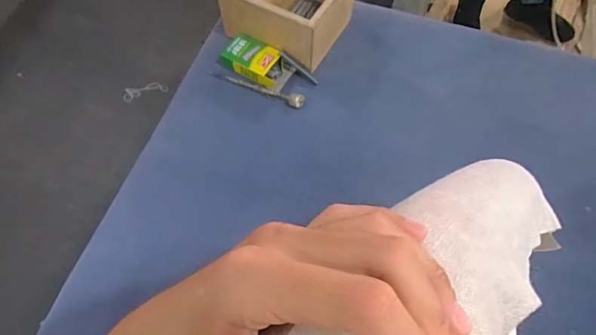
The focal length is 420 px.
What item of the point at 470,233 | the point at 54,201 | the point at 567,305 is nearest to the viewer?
the point at 470,233

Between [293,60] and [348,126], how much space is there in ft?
0.610

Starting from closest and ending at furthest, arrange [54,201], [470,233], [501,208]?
[470,233] < [501,208] < [54,201]

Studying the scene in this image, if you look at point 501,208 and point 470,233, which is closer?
point 470,233

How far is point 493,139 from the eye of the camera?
2.732 feet

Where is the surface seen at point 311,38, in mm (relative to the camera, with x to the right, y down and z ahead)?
(25, -241, 791)

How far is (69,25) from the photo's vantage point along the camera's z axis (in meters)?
1.942

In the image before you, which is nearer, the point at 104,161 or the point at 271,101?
the point at 271,101

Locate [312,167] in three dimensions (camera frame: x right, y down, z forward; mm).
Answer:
(28, 1, 793)

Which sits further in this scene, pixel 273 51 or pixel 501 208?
pixel 273 51

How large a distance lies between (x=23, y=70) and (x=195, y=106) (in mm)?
1378

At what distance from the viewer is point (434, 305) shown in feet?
0.486

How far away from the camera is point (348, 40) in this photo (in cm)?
94.0

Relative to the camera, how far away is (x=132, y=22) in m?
1.996

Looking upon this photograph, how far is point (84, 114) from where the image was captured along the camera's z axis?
1.684 meters

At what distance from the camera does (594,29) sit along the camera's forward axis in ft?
5.247

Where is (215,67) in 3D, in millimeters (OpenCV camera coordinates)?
(-175, -212, 893)

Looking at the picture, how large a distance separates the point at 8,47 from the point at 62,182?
75.8 centimetres

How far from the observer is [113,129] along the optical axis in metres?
1.724

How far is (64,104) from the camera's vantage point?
5.509 feet

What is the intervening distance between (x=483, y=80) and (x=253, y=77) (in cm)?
48.7

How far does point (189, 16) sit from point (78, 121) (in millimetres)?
771

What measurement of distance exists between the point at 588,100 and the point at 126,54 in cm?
173.6
